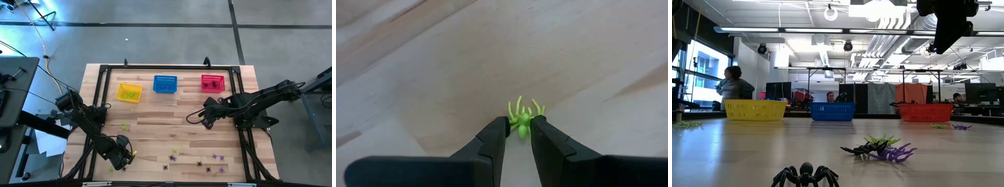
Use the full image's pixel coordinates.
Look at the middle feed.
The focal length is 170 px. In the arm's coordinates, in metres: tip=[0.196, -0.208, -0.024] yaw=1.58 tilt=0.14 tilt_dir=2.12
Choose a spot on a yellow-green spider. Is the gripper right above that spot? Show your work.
Yellow-green spider: at (521, 124)
Going straight down, the gripper lands at: (518, 124)
Error right in the image ≈ -0.001 m
Error up in the image ≈ 0.004 m
Image right, in the arm's axes = (cos(yaw), sin(yaw)) = (cos(1.58), sin(1.58)) = (-0.009, 1.000)
Image up, in the arm's axes = (-sin(yaw), cos(yaw)) = (-1.000, -0.009)
Move = error right × image right + error up × image up = -0.001 × (-0.009, 1.000) + 0.004 × (-1.000, -0.009) = (-0.004, -0.001) m
Goal = tip + move = (0.196, -0.208) + (-0.004, -0.001) = (0.192, -0.209) m
Length of the move = √((-0.004)² + (-0.001)²) = 0.004 m
Lined up (within 0.02 m)? 0.004 < 0.02, so yes
